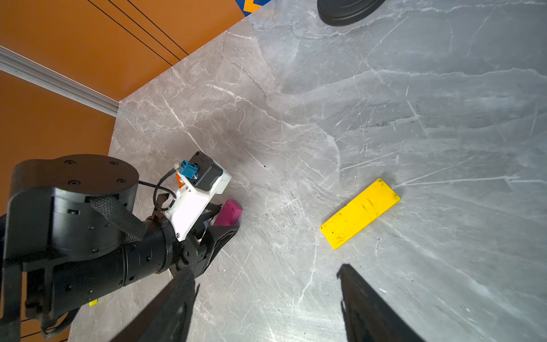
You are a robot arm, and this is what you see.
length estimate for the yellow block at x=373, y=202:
8.9 centimeters
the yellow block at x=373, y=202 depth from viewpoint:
21.6 centimeters
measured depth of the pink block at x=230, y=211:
31.4 centimeters
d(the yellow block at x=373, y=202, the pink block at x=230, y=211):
20.7 centimeters
